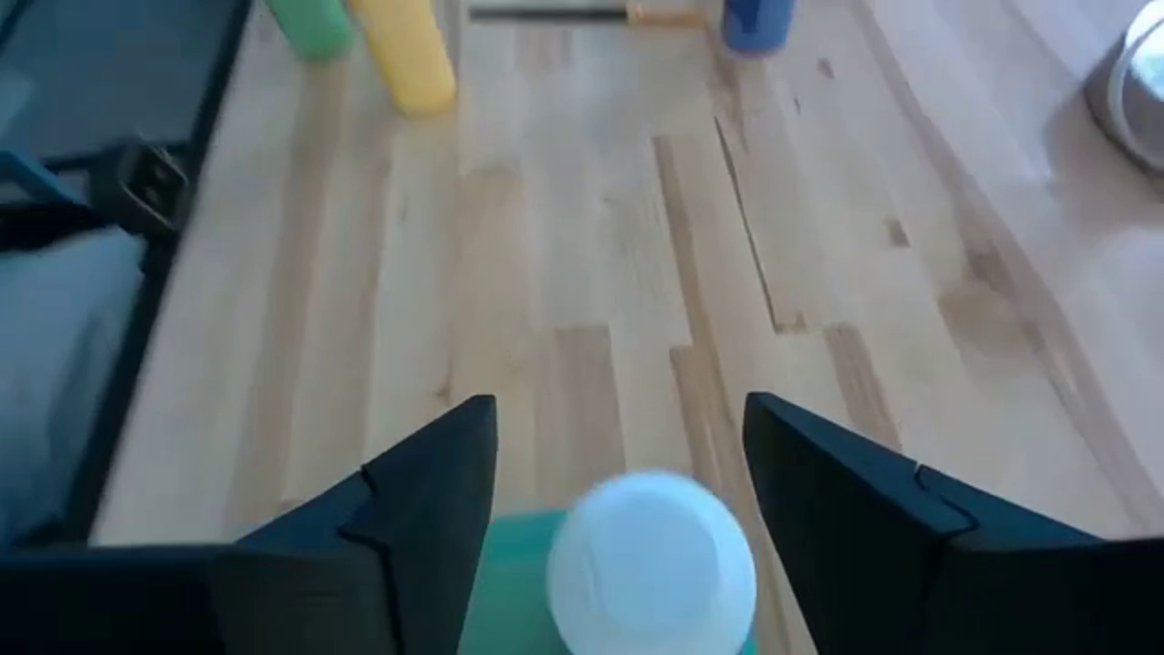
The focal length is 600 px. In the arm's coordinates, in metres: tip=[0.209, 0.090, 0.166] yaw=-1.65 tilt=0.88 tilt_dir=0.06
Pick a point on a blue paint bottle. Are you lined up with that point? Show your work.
Blue paint bottle: pixel (753, 28)
Where the gripper would land if lowered vertically: (652, 486)
Error right in the image ≈ 0.080 m
Error up in the image ≈ 0.335 m
Image right, in the arm's axes = (cos(yaw), sin(yaw)) = (cos(-1.65), sin(-1.65)) = (-0.079, -0.997)
Image up, in the arm's axes = (-sin(yaw), cos(yaw)) = (0.997, -0.079)
Move = error right * image right + error up * image up = 0.080 * (-0.079, -0.997) + 0.335 * (0.997, -0.079) = (0.328, -0.106) m
New position = tip + move = (0.209, 0.090) + (0.328, -0.106) = (0.537, -0.016) m
Length of the move = sqrt(0.328^2 + (-0.106)^2) = 0.345 m
Lined up (within 0.02 m)? 0.345 >= 0.02, so no
